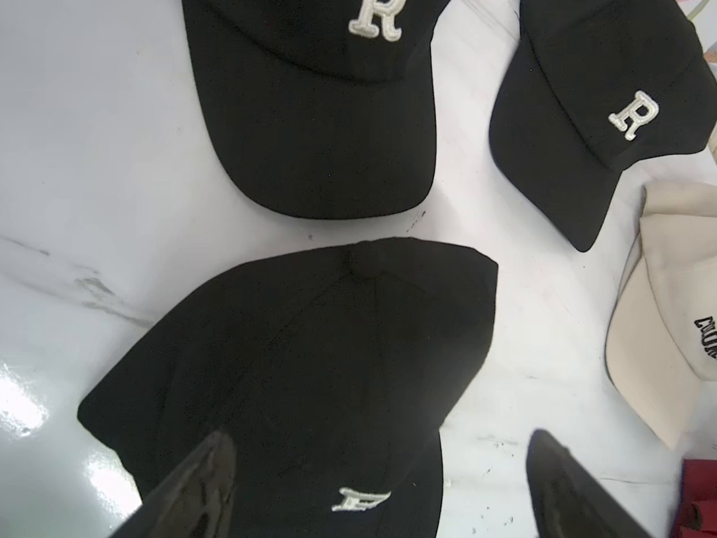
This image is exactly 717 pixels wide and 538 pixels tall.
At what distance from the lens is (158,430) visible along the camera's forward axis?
0.603ft

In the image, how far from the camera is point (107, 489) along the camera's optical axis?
0.203 m

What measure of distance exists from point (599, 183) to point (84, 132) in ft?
1.260

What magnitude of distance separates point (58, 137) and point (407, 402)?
0.670 feet

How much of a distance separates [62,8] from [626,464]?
1.799 ft

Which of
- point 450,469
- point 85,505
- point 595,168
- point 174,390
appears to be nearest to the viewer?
point 174,390

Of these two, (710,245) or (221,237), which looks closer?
(221,237)

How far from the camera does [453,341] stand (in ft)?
0.583

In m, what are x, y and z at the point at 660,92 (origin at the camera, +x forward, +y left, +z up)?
(0.277, -0.241, 0.132)

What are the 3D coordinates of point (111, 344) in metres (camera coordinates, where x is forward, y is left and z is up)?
(0.202, 0.123, -0.034)

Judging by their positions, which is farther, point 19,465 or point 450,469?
point 450,469

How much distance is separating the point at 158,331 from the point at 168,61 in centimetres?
13.7

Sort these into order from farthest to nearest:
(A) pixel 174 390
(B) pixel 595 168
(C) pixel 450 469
(B) pixel 595 168 → (C) pixel 450 469 → (A) pixel 174 390

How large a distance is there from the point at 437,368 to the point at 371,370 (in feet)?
0.107

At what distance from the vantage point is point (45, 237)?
19.0 centimetres

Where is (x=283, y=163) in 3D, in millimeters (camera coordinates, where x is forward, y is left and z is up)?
(222, 43, 58)

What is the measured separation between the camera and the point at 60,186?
191 mm

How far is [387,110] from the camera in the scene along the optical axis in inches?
9.30

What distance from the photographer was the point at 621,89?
288 millimetres

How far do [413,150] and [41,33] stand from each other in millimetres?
206

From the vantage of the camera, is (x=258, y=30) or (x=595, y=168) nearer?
(x=258, y=30)

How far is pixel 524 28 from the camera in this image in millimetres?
306

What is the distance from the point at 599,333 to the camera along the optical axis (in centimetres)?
36.0
